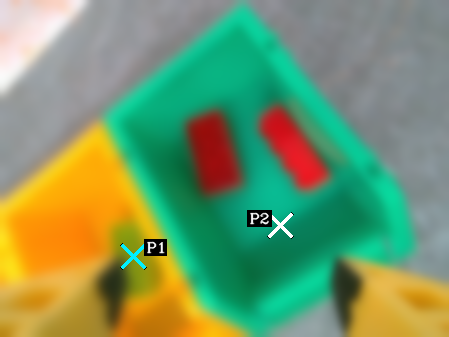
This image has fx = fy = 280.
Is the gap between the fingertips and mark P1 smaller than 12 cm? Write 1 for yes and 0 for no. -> 0
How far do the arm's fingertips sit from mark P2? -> 13.3 cm.
